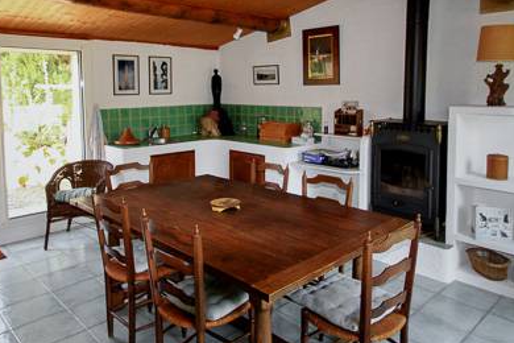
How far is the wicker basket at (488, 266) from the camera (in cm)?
368.8
